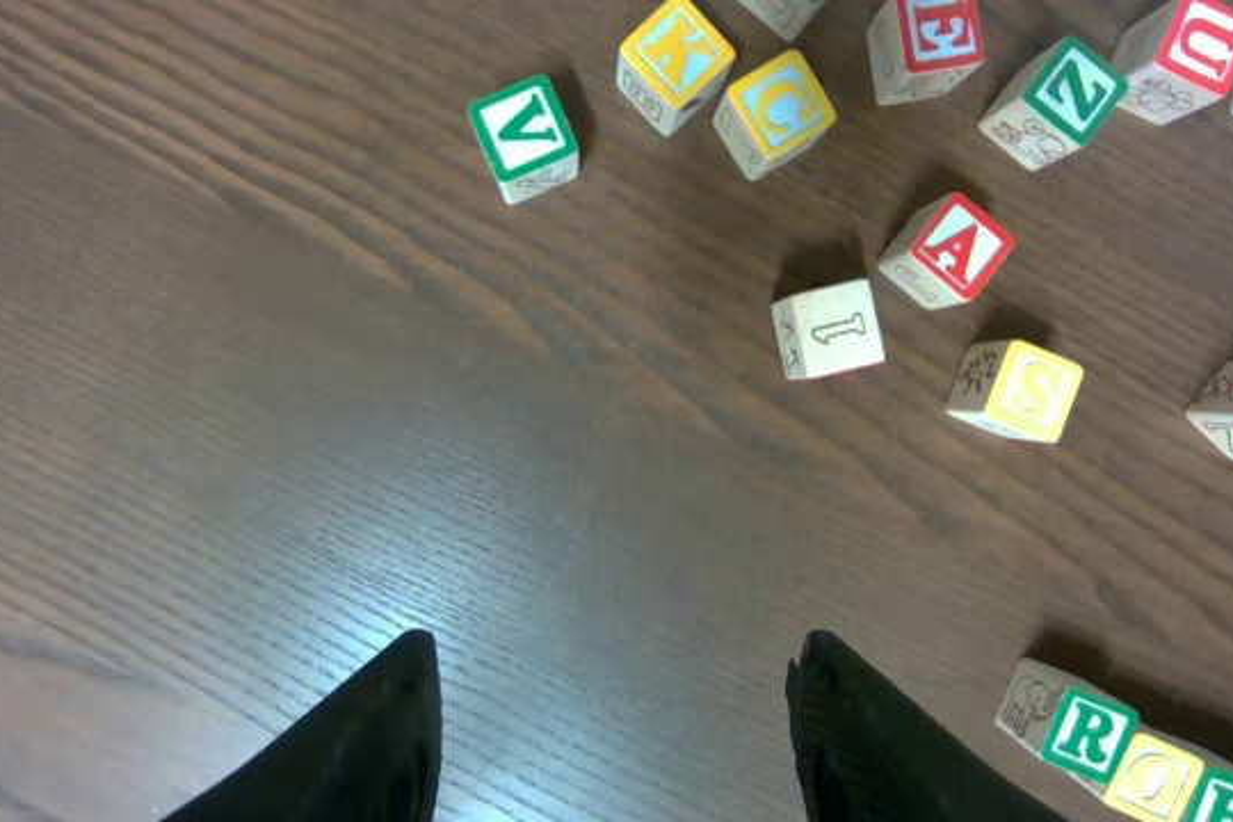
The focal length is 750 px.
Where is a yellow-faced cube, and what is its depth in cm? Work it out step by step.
Pixel: (1012, 396)
Opposite edges: (998, 435), (1032, 345)
Size in the image = √((1032 − 998)² + (435 − 345)²) = 96 px
True size ≈ 3.4 cm
Depth = focal length × true size / size in the image = 750 × 3.4 / 96 = 26.6 cm
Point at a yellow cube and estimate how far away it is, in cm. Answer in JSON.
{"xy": [1156, 779], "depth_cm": 27.1}
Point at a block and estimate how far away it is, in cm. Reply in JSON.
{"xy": [1053, 106], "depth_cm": 26.2}
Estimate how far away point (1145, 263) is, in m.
0.30
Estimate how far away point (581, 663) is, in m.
0.29
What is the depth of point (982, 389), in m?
0.27
